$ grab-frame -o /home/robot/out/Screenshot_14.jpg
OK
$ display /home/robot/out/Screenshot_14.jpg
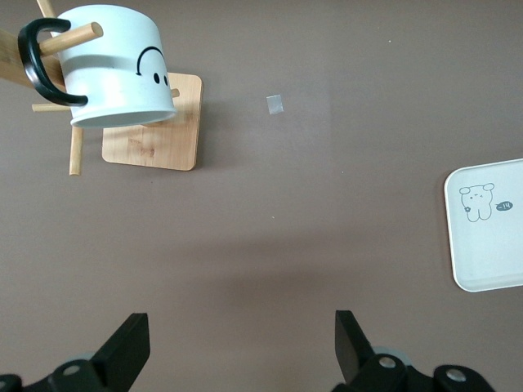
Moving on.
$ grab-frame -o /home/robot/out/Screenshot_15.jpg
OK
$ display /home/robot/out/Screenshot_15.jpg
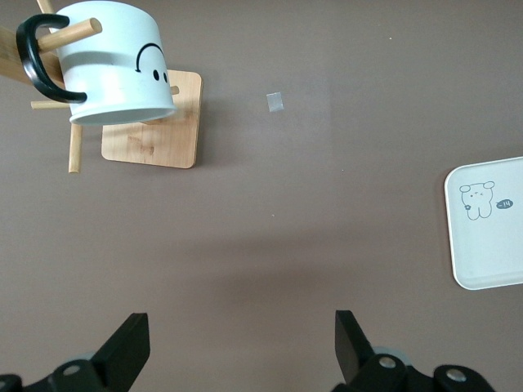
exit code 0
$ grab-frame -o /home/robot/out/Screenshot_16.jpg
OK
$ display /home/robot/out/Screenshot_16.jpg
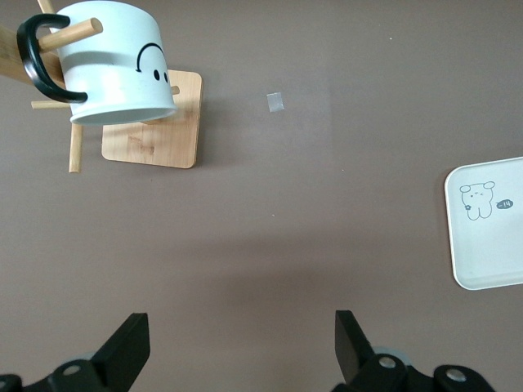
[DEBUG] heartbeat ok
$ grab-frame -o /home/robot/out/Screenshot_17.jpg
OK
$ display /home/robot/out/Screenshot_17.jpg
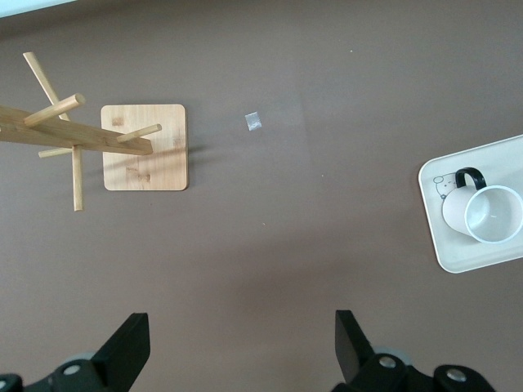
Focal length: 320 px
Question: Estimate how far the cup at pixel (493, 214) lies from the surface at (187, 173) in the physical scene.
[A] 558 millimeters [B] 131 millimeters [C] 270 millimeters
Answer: [A] 558 millimeters

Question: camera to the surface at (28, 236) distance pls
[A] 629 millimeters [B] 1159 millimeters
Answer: [A] 629 millimeters

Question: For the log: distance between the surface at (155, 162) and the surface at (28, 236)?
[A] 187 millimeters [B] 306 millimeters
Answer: [B] 306 millimeters

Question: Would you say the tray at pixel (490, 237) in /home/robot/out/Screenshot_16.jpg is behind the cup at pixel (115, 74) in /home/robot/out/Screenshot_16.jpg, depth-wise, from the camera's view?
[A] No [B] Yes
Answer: [B] Yes

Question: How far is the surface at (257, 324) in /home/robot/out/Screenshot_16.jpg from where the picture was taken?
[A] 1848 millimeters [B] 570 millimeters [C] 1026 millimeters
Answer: [B] 570 millimeters

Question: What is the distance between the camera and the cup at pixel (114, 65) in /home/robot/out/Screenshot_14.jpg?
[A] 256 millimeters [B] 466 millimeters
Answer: [A] 256 millimeters

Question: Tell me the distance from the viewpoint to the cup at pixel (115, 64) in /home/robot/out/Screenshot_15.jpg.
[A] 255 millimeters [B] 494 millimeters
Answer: [A] 255 millimeters

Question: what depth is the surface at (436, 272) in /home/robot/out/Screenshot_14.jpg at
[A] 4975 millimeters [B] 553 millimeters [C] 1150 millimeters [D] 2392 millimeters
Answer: [B] 553 millimeters

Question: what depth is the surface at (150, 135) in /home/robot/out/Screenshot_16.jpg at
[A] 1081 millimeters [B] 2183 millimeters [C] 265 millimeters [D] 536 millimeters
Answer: [D] 536 millimeters

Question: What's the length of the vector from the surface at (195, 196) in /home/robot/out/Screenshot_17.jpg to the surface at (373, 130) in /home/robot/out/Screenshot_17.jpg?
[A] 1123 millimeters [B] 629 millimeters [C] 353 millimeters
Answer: [C] 353 millimeters

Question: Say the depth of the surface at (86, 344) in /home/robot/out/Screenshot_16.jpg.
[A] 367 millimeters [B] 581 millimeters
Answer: [B] 581 millimeters

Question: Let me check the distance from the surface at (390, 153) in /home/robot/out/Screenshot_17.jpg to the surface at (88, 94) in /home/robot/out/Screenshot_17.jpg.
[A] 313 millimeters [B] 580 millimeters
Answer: [B] 580 millimeters

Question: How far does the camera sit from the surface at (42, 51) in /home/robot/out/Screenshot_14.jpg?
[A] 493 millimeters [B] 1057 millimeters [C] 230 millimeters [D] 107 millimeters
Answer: [C] 230 millimeters

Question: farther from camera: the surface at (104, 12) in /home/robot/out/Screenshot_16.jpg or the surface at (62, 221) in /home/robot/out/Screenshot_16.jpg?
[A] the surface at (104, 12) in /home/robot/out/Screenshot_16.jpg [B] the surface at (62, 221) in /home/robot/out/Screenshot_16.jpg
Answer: [B] the surface at (62, 221) in /home/robot/out/Screenshot_16.jpg

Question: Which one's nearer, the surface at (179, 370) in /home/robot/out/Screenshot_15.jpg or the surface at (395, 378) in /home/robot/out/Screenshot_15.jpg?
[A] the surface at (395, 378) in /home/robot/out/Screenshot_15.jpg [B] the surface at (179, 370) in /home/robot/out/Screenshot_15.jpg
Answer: [A] the surface at (395, 378) in /home/robot/out/Screenshot_15.jpg

